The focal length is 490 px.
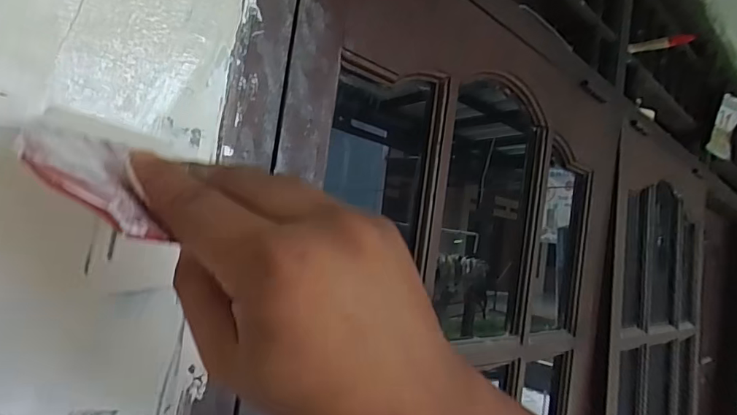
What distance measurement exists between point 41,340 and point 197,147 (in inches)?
5.20

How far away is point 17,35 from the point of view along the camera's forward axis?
0.781 ft

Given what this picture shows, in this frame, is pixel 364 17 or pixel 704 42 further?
pixel 704 42

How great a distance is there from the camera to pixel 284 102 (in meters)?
0.342

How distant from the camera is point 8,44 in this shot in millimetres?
236

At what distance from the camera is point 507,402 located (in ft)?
0.705

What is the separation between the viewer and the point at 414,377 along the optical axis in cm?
17.3

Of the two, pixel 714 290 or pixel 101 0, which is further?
pixel 714 290

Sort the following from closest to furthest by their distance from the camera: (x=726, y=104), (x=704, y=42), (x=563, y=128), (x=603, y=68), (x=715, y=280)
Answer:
(x=563, y=128), (x=603, y=68), (x=704, y=42), (x=726, y=104), (x=715, y=280)

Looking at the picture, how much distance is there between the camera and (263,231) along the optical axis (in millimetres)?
150

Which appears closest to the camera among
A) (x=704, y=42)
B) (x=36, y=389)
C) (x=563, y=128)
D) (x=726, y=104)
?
(x=36, y=389)

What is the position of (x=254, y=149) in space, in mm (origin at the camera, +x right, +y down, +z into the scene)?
(-78, -39, 330)

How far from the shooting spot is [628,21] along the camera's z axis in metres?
0.758

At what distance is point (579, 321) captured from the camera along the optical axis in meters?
0.699

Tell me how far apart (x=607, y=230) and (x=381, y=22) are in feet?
1.713

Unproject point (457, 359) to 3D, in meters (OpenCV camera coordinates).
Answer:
(0.037, 0.063, 0.202)

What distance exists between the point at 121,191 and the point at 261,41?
18.5cm

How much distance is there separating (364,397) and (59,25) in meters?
0.239

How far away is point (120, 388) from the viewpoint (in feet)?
0.913

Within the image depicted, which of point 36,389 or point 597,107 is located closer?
point 36,389

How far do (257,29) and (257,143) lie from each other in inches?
2.99

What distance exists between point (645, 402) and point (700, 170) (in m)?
0.511

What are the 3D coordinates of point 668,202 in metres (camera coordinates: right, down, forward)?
(0.577, -0.009, 0.936)
